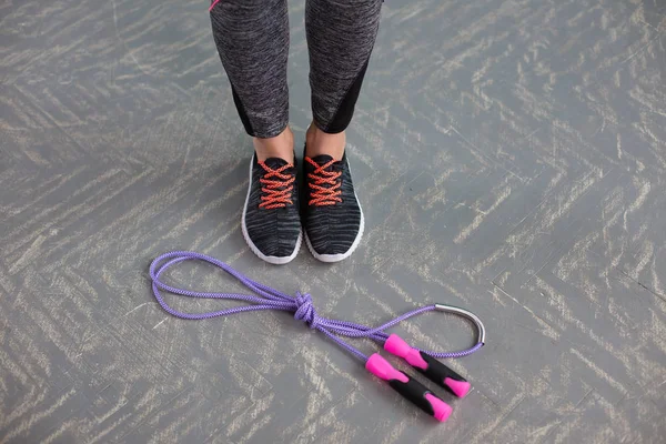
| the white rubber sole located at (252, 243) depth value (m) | 1.72 |
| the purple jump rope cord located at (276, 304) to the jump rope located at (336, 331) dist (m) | 0.11 |
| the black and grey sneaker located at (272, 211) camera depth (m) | 1.72 |
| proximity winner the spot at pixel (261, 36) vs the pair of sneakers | spot at pixel (261, 36) |
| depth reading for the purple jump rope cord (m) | 1.65 |
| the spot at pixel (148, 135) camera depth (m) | 1.87 |
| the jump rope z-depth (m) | 1.64 |
